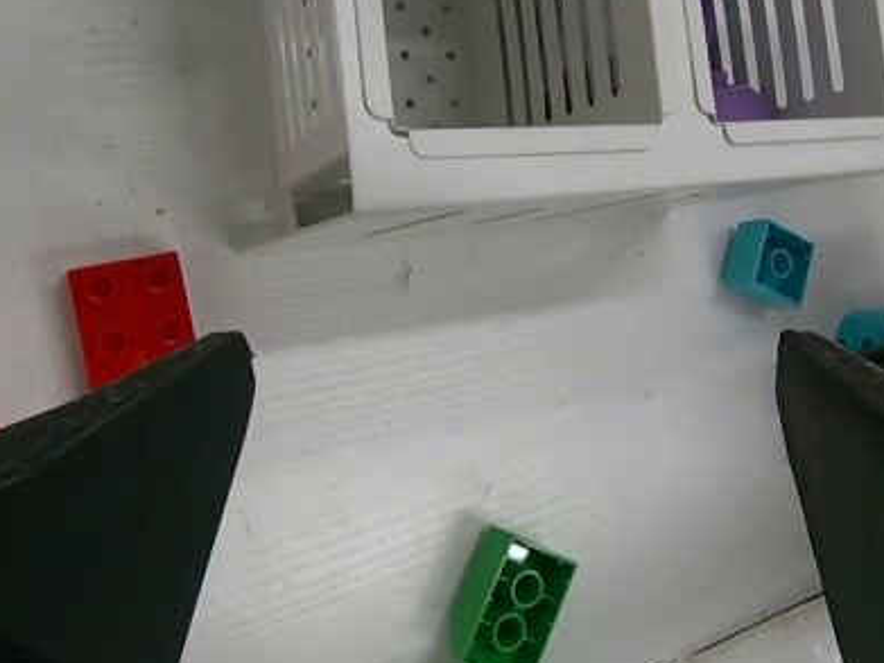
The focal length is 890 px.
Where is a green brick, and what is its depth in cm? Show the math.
Location: (514, 587)
Endpoints: (461, 588), (554, 624)
Apparent size = √((554 − 461)² + (624 − 588)²) = 100 px
True size ≈ 3.7 cm
Distance from the camera = focal length × true size / apparent size = 890 × 3.7 / 100 = 32.9 cm
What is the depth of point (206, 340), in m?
0.139
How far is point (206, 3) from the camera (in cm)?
30.2
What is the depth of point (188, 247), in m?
0.293
